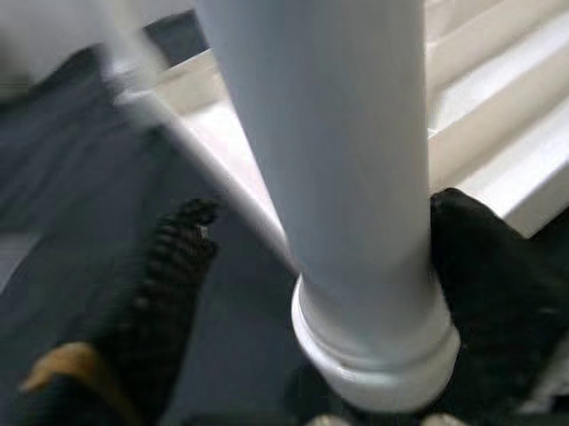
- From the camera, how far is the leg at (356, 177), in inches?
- 2.5 in
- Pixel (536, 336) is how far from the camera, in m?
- 0.060 m
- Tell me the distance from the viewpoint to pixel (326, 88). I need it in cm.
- 5.9 cm
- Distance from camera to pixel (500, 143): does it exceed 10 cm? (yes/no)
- Yes
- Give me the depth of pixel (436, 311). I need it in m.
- 0.088 m
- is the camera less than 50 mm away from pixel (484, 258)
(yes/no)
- No
